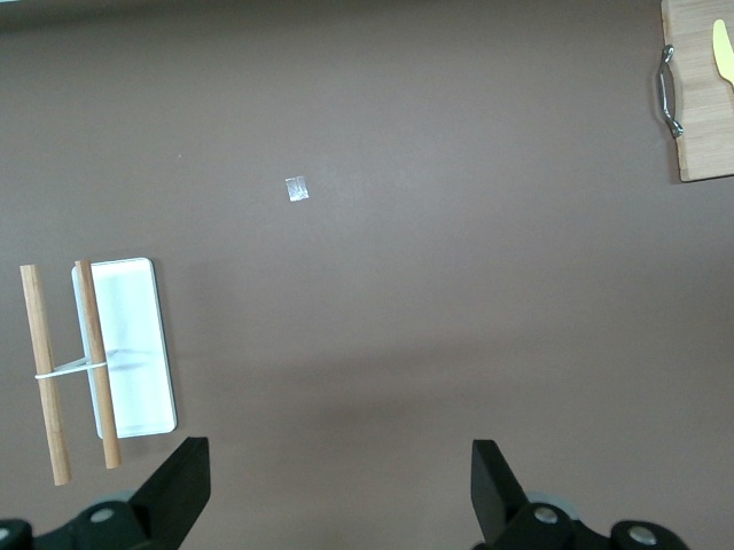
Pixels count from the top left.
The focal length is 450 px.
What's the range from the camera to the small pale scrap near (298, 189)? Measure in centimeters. 59.5 cm
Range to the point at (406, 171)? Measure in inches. 23.4 in
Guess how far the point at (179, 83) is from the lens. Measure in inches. 23.1 in
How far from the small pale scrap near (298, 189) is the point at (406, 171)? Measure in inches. 5.8 in
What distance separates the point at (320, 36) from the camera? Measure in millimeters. 584 mm
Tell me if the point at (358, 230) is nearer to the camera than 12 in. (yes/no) no
